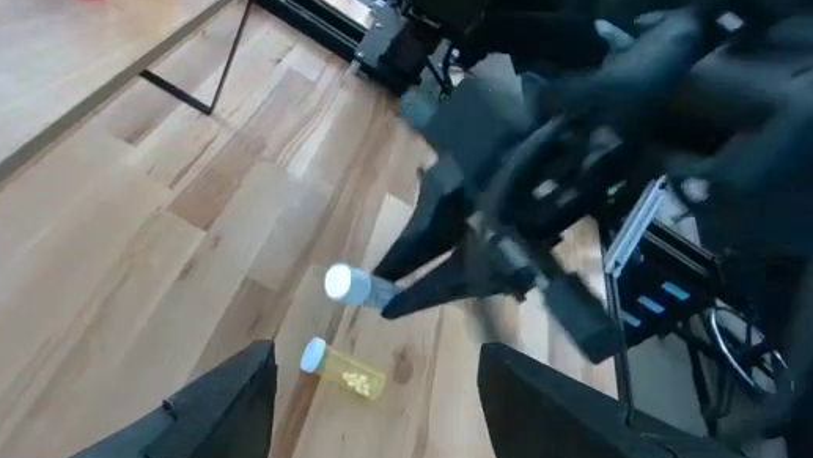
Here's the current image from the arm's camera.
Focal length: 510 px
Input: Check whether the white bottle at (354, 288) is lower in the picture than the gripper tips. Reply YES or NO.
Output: NO
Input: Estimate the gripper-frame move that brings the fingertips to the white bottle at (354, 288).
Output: 0.4 centimeters to the left; 4.0 centimeters down; 14.9 centimeters forward
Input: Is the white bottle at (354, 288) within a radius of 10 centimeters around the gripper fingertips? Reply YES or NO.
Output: NO
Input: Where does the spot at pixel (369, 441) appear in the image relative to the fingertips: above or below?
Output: below
